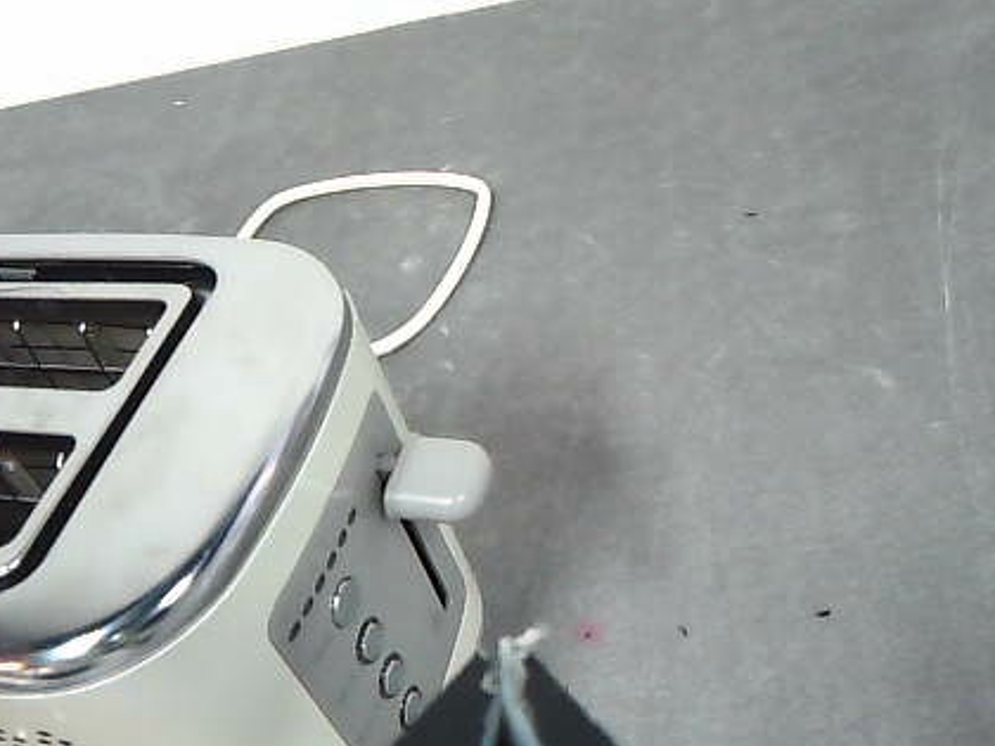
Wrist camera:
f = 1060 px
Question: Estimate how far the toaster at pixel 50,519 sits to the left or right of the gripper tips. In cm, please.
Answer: From here, 11.4 cm left.

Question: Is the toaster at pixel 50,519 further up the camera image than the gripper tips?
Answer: Yes.

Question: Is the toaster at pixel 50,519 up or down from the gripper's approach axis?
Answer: The gripper should go down.

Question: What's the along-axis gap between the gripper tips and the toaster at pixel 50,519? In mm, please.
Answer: Looks like 124 mm.

